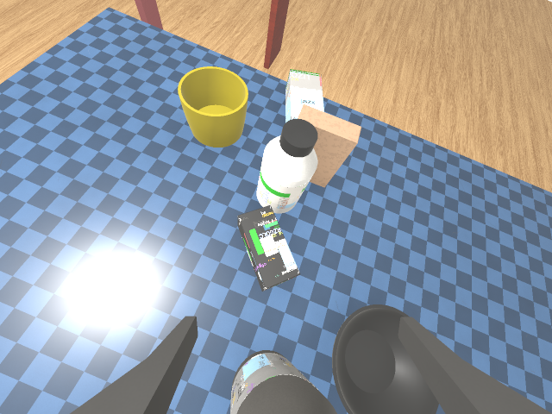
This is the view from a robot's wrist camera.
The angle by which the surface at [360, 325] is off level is 45°.
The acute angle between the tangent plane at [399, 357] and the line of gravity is 47°.
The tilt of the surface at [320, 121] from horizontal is 0°.
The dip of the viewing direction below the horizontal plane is 65°.
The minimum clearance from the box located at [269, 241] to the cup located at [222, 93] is 4 inches.
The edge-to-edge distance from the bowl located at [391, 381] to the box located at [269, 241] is 2 inches.
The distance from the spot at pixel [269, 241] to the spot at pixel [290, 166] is 3 inches.
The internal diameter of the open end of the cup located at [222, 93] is 3 inches.
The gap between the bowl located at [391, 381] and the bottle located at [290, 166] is 5 inches.
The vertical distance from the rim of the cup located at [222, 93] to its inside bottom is 2 inches.
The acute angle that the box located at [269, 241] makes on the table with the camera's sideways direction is 67°.
